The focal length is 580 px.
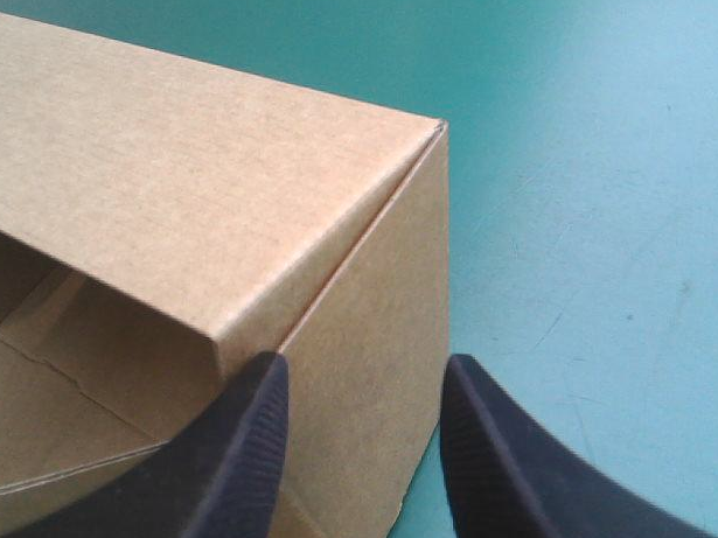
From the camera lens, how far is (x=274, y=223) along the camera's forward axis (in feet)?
0.44

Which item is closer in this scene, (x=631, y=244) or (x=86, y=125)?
(x=86, y=125)

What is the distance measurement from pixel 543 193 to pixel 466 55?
151mm

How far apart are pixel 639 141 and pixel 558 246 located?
0.10m

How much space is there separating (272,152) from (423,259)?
6.3 cm

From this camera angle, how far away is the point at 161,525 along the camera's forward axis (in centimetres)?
6.3

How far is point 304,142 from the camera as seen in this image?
6.28 inches

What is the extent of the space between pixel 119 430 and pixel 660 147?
0.37 metres

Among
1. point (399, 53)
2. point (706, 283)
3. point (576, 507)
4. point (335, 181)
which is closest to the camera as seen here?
point (576, 507)

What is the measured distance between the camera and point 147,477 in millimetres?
75

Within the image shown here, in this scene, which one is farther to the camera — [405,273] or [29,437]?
[29,437]

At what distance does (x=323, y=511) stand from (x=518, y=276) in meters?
0.20

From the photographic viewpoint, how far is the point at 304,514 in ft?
0.57

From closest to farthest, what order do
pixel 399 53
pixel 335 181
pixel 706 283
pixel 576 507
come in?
pixel 576 507 < pixel 335 181 < pixel 706 283 < pixel 399 53

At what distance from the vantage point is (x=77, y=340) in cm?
35.8

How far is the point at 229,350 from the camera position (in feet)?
0.38

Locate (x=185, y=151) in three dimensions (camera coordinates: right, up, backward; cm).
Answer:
(-4.9, 3.3, -16.0)

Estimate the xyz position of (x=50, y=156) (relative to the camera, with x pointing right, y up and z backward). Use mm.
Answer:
(-87, 32, -163)

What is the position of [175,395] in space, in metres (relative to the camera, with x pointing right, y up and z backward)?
(-0.102, -0.070, -0.327)

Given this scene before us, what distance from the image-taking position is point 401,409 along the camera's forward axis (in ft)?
0.75

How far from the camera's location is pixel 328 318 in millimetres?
144

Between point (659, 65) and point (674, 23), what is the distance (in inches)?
1.98
